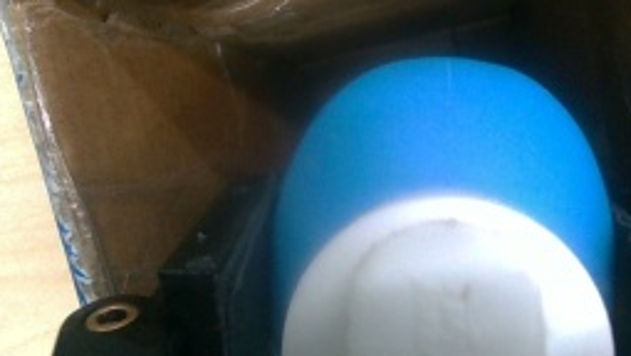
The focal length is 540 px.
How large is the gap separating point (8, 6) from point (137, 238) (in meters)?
0.041

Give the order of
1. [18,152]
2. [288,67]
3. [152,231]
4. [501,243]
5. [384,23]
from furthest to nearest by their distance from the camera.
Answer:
[18,152] > [288,67] > [384,23] > [152,231] > [501,243]

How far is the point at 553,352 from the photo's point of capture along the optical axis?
6.0 centimetres

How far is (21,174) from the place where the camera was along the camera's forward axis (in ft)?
0.989

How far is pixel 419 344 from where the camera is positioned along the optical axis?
6.2 cm

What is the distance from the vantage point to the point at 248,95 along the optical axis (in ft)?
0.544

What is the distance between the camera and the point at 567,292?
6.1 cm

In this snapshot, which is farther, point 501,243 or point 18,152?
point 18,152

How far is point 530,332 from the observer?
6.0 centimetres

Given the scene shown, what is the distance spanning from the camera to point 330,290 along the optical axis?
0.066 m

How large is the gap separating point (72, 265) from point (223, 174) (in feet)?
0.175

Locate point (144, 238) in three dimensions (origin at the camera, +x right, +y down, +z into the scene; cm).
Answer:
(-2.6, 0.9, 8.6)

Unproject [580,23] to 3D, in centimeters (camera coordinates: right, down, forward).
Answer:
(6.2, -3.6, 11.9)

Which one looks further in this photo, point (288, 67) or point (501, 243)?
point (288, 67)

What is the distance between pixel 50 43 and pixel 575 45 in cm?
11.1

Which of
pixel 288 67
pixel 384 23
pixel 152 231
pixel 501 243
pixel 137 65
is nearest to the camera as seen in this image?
pixel 501 243

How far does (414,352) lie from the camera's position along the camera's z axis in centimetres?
6.2

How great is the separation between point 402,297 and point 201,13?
100mm

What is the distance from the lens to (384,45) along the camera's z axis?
0.219 m

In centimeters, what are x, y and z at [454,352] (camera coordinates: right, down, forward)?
(1.6, 2.0, 6.1)

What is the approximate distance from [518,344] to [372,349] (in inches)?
0.67

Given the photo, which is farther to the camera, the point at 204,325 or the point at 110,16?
the point at 110,16
